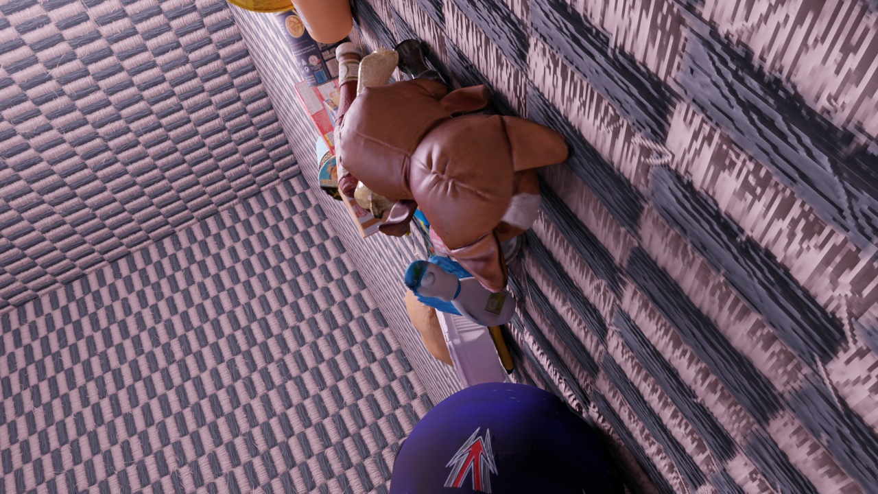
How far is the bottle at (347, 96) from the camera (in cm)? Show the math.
Edges: (349, 41), (345, 195)
Real span ~ 19.8 cm
Span in pixels = sqrt((349 - 345)**2 + (195 - 41)**2) = 154 px
Focal length ~ 630 px
Depth = focal length * real span / span in pixels = 630 * 19.8 / 154 = 81.0 cm
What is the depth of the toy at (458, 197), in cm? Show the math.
Edges: (366, 89), (500, 290)
Real span ~ 19.0 cm
Span in pixels = sqrt((500 - 366)**2 + (290 - 89)**2) = 242 px
Depth = focal length * real span / span in pixels = 630 * 19.0 / 242 = 49.5 cm
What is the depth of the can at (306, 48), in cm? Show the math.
Edges: (292, 9), (326, 82)
Real span ~ 11.5 cm
Span in pixels = sqrt((326 - 292)**2 + (82 - 9)**2) = 81 px
Depth = focal length * real span / span in pixels = 630 * 11.5 / 81 = 89.4 cm
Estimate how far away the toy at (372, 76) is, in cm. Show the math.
Edges: (381, 49), (374, 217)
Real span ~ 16.1 cm
Span in pixels = sqrt((381 - 374)**2 + (217 - 49)**2) = 168 px
Depth = focal length * real span / span in pixels = 630 * 16.1 / 168 = 60.4 cm
